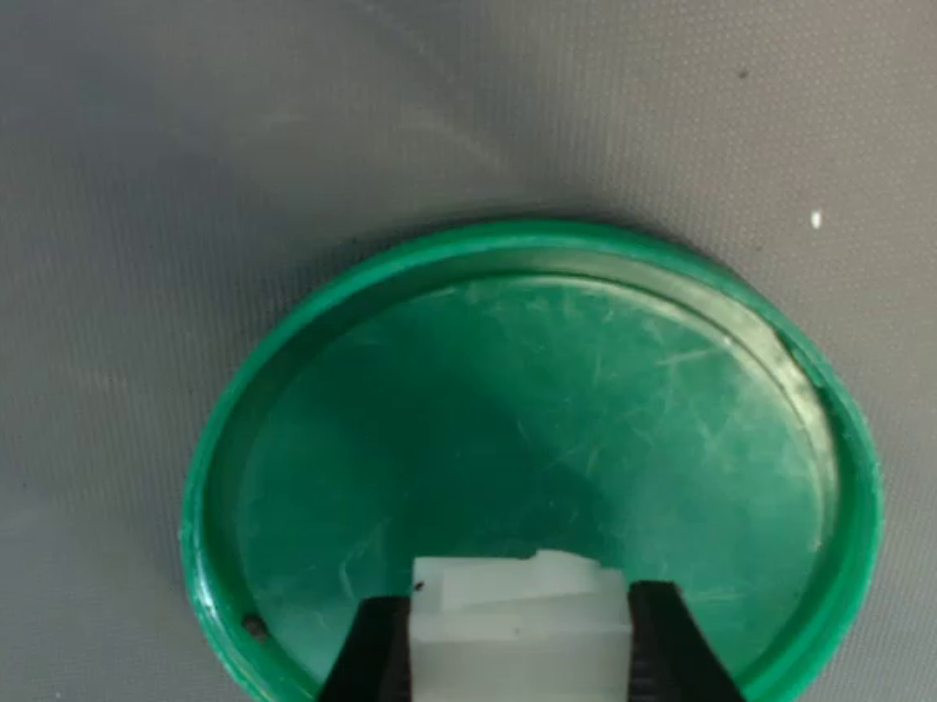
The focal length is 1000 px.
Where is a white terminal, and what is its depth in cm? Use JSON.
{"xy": [515, 673], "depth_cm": 11.1}
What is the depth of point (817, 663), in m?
0.14
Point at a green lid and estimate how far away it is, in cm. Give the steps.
Location: (604, 428)
Edge pixels: (187, 479), (877, 465)
Apparent size = √((877 − 187)² + (479 − 465)²) = 690 px
True size ≈ 8.5 cm
Distance = focal length × true size ÷ apparent size = 1000 × 8.5 ÷ 690 = 12.3 cm
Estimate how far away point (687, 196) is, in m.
0.11
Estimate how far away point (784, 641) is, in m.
0.14
